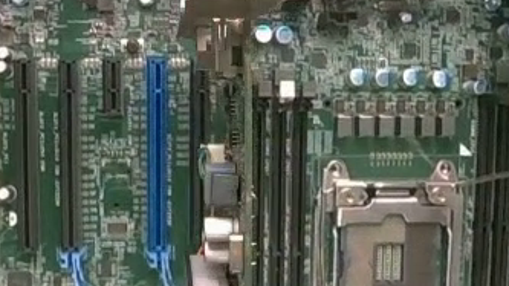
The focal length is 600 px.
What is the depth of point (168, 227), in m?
0.29
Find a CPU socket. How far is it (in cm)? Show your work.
Pixel: (389, 236)
Endpoints: (317, 259), (460, 259)
Size in pixels = 460 − 317 = 143 px
True size ≈ 7.4 cm
Distance from the camera = focal length × true size / size in pixels = 600 × 7.4 / 143 = 31.0 cm
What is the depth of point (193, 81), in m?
0.28
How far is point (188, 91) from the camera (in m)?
0.29
